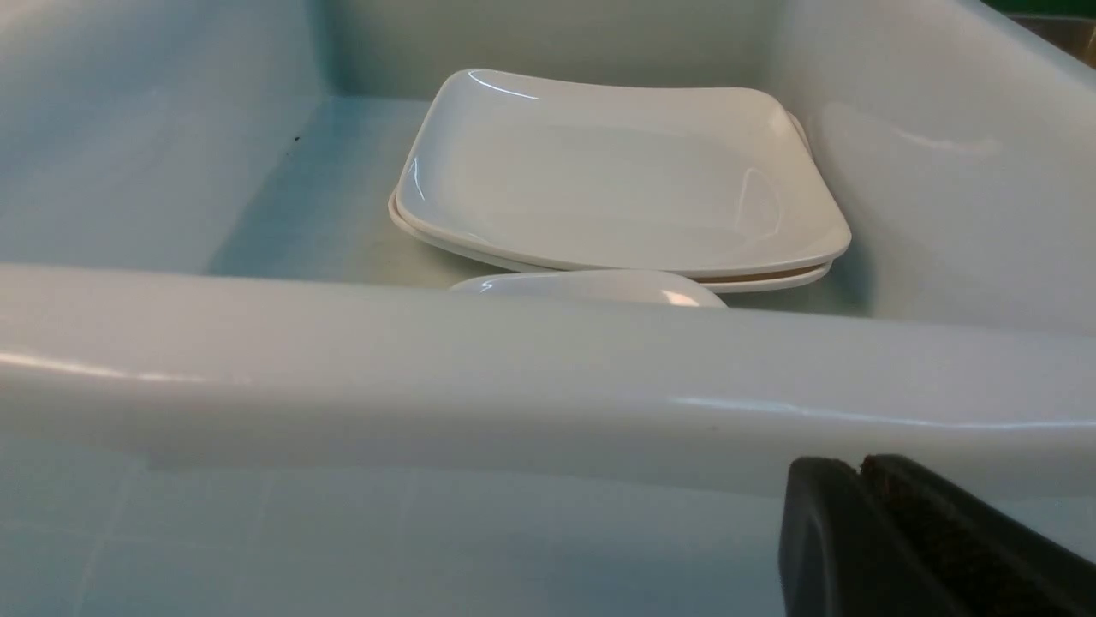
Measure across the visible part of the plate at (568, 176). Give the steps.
Physical size ≈ 23.7 cm
Edges: (407, 161), (828, 191)
Apparent size = √((828 - 407)² + (191 - 161)²) = 422 px
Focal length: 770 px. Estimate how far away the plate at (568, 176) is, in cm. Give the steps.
Distance from the camera = focal length × physical size / apparent size = 770 × 23.7 / 422 = 43.2 cm
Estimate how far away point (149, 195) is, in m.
0.345
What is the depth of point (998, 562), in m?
0.082
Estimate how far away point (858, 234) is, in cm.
41.5
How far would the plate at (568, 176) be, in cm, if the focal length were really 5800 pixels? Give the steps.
Distance from the camera = focal length × physical size / apparent size = 5800 × 23.7 / 422 = 325.7 cm
